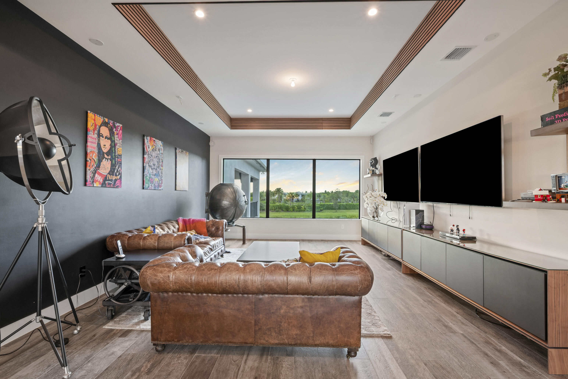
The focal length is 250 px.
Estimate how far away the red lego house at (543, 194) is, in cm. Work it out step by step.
Endpoints: (534, 196), (550, 196)
True size ≈ 14.8 cm
Apparent size = 550 − 534 = 16 px
Distance from the camera = focal length × true size / apparent size = 250 × 14.8 / 16 = 231.2 cm
